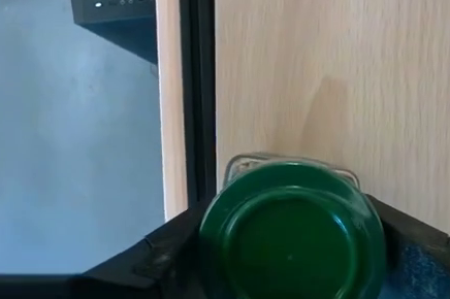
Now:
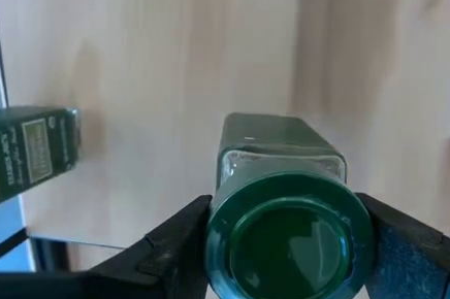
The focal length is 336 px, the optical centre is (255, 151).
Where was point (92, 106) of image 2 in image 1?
[331, 155]
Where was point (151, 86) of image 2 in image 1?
[412, 124]
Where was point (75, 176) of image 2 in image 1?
hidden
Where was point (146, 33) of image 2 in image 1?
[408, 64]
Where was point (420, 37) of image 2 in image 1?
out of view
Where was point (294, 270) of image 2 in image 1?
moved
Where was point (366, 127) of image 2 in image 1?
out of view
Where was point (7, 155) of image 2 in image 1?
hidden
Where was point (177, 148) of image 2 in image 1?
[444, 201]
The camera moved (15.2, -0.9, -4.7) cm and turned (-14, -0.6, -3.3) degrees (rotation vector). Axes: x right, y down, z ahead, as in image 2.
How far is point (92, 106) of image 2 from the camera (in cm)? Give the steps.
In image 1: (331, 155)
Lens distortion: small
Corrected for the turn = (331, 155) rotated by (14, 0.6, 3.3) degrees = (339, 76)
Parallax in x = 339 - 92 = 247 px
Pixels from centre = 339 - 255 = 84 px
Depth = (focal length · move right - pixels from centre · move ahead) / parallax = (336 · 15.2 - 84 · (-4.7)) / 247 = (5107.2 - (-394.8)) / 247 = 5502 / 247 = 22.3 cm
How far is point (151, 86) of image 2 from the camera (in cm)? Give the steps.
In image 1: (412, 124)
Lens distortion: small
Corrected for the turn = (412, 124) rotated by (14, 0.6, 3.3) degrees = (428, 48)
Parallax in x = 428 - 151 = 277 px
Pixels from centre = 428 - 255 = 173 px
Depth = (focal length · move right - pixels from centre · move ahead) / parallax = (336 · 15.2 - 173 · (-4.7)) / 277 = (5107.2 - (-813.1)) / 277 = 5920.3 / 277 = 21.4 cm
